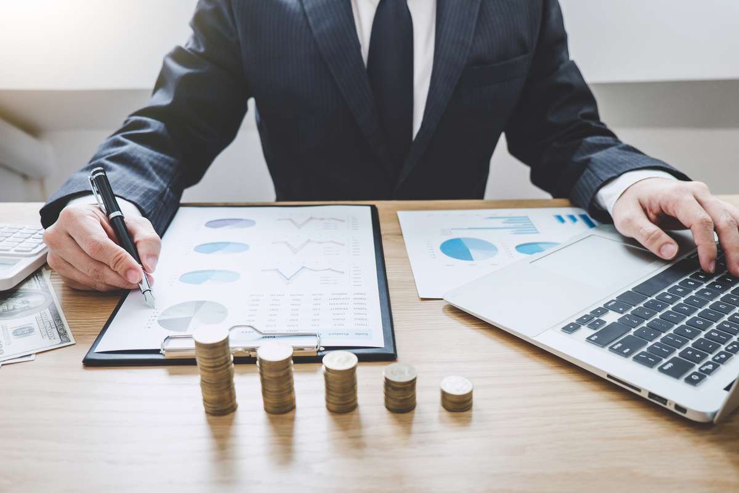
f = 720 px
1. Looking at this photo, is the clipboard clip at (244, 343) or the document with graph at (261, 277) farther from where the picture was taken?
document with graph
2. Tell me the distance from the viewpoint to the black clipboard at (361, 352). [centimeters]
50.9
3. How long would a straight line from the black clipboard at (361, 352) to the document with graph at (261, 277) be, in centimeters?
13.6
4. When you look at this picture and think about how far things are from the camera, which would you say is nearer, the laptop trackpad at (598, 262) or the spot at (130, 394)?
spot at (130, 394)
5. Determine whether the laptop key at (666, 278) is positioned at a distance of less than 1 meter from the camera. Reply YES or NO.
YES
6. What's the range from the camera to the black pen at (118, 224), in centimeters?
59.9
